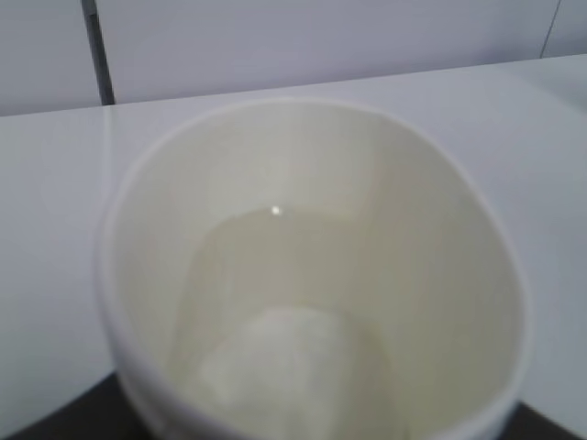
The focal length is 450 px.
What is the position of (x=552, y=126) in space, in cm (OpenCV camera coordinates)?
(16.9, -5.1, 29.8)

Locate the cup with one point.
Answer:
[312, 265]

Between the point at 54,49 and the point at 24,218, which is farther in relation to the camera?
the point at 54,49

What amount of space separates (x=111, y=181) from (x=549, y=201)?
0.710 ft

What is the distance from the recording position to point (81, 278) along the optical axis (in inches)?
6.63

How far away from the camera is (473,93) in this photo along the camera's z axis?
1.112 ft

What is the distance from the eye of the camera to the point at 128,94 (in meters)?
0.30

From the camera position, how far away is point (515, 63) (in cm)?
40.1

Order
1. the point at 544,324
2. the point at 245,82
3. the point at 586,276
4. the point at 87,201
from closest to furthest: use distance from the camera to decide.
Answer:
the point at 544,324, the point at 586,276, the point at 87,201, the point at 245,82

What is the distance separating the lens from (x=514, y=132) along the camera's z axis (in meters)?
0.29

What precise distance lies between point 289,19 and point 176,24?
0.255ft

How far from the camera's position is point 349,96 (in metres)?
0.32

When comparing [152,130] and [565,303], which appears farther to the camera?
[152,130]

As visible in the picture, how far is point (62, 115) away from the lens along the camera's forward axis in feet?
0.91

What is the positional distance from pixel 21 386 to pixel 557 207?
232 millimetres

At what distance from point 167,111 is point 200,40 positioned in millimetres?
53

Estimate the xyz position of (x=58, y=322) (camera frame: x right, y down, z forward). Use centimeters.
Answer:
(-7.8, 3.9, 15.2)

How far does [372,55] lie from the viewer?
1.183 ft
